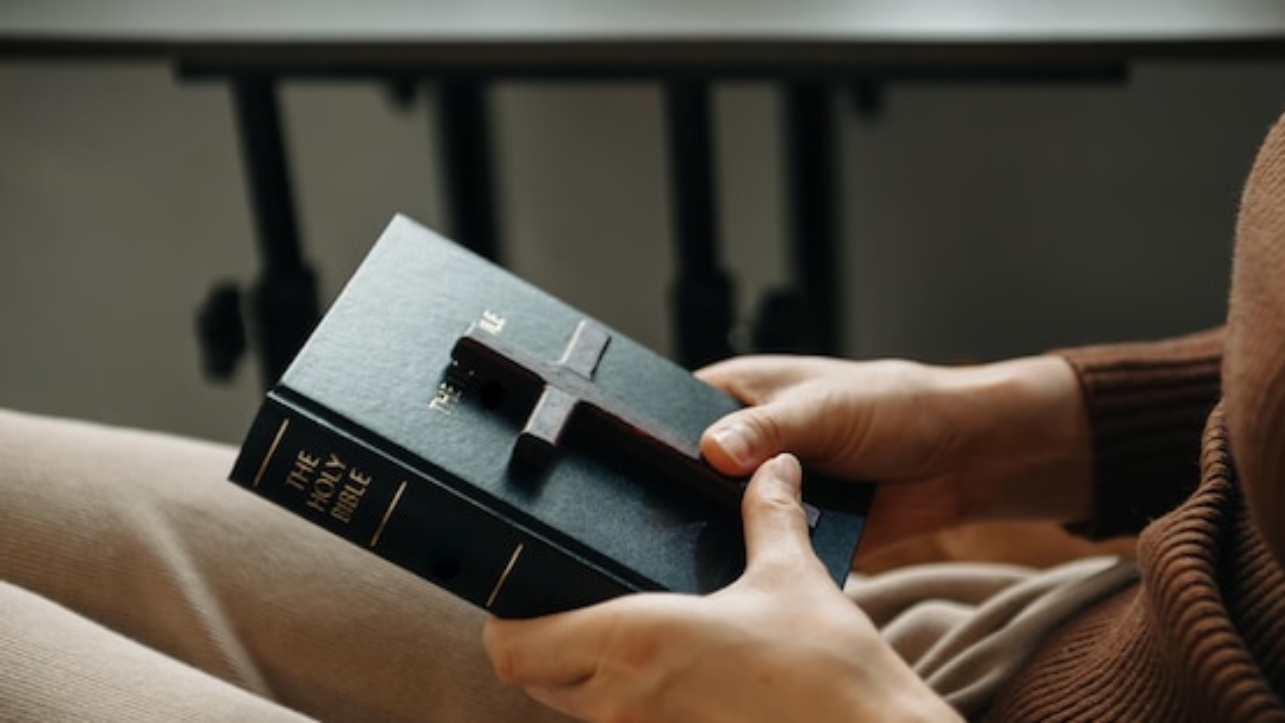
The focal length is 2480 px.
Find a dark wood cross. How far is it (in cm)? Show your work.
Location: (591, 412)
Endpoints: (461, 338), (814, 524)
Size in pixels = √((814 - 461)² + (524 - 338)²) = 399 px
True size ≈ 12.7 cm
Distance = focal length × true size / size in pixels = 2480 × 12.7 / 399 = 78.9 cm
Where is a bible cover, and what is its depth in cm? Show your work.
Location: (468, 426)
Endpoints: (286, 370), (849, 561)
Size in pixels = √((849 - 286)² + (561 - 370)²) = 595 px
True size ≈ 18.2 cm
Distance = focal length × true size / size in pixels = 2480 × 18.2 / 595 = 75.9 cm
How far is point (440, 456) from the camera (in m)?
0.746
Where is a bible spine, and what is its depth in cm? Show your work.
Location: (412, 517)
Endpoints: (249, 438), (630, 591)
Size in pixels = √((630 - 249)² + (591 - 438)²) = 411 px
True size ≈ 12.3 cm
Distance = focal length × true size / size in pixels = 2480 × 12.3 / 411 = 74.2 cm
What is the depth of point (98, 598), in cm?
84.6
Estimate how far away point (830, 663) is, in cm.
70.3
